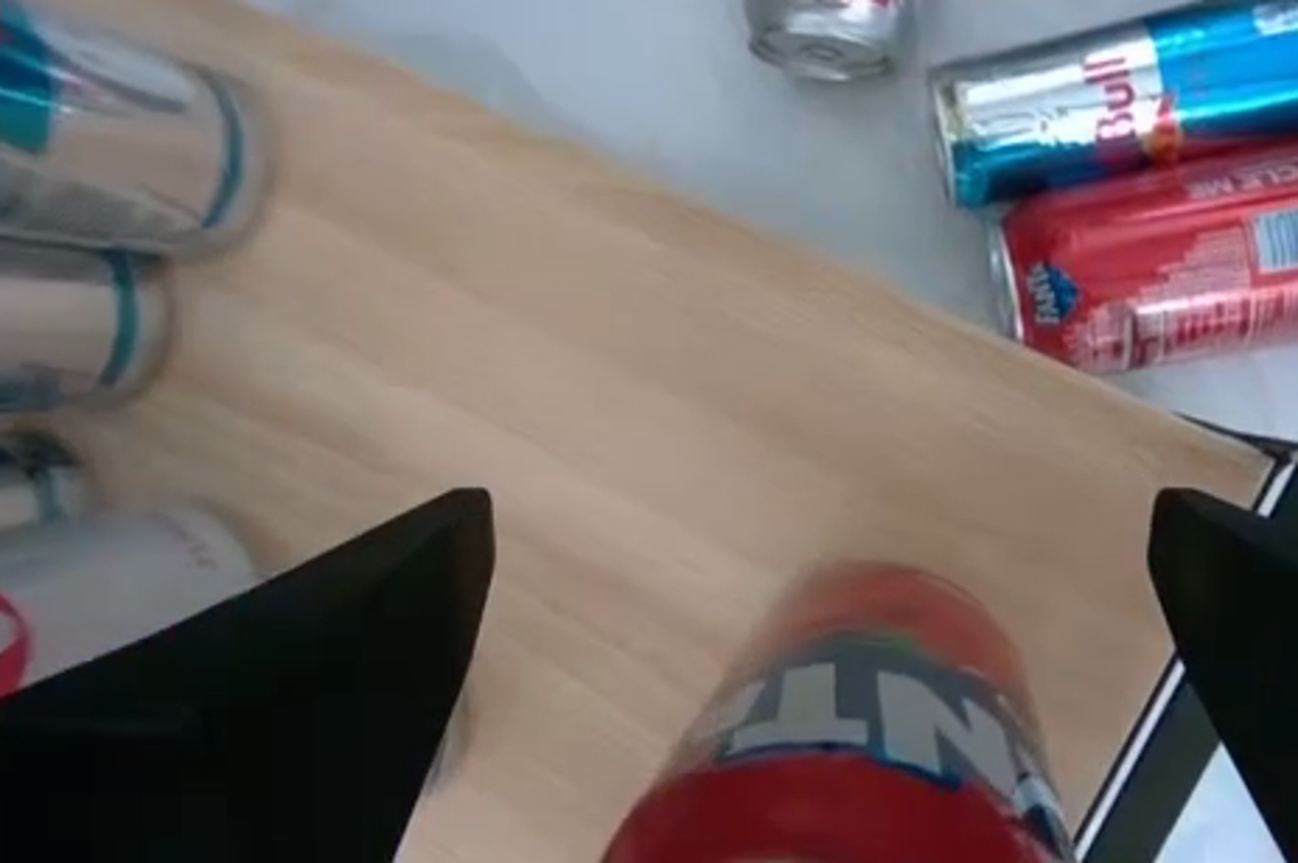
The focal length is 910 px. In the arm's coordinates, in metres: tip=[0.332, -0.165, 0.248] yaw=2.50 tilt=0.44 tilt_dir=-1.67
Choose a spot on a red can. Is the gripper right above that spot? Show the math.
Red can: pixel (862, 724)
Going straight down, the gripper lands at: (880, 459)
Offset right in the picture ≈ 0.005 m
Offset up in the picture ≈ -0.027 m
Picture right, in the arm's axes = (cos(yaw), sin(yaw)) = (cos(2.50), sin(2.50)) = (-0.801, 0.598)
Picture up, in the arm's axes = (-sin(yaw), cos(yaw)) = (-0.598, -0.801)
Move = offset right · picture right + offset up · picture up = 0.005 · (-0.801, 0.598) + (-0.027) · (-0.598, -0.801) = (0.012, 0.025) m
Target = tip + move = (0.332, -0.165) + (0.012, 0.025) = (0.344, -0.140) m
Length of the move = √(0.012² + 0.025²) = 0.028 m
Lined up (within 0.02 m)? 0.028 ≥ 0.02, so no
